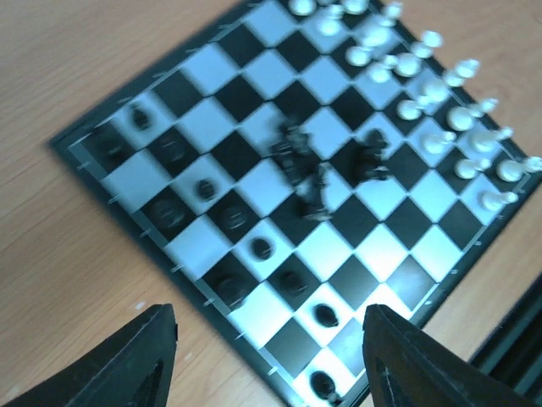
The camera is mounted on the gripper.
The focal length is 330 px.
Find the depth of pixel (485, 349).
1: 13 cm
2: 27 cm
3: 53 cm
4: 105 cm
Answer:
2
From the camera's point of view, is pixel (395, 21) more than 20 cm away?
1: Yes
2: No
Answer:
1
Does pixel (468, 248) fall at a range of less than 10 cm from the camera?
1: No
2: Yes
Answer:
1
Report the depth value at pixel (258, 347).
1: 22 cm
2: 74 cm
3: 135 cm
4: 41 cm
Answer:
1
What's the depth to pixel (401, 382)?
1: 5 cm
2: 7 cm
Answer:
2
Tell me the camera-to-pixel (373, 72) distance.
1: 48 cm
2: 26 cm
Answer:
2
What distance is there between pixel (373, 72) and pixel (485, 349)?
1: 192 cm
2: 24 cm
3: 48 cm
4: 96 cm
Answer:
2
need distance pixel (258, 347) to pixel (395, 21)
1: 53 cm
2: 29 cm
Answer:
2
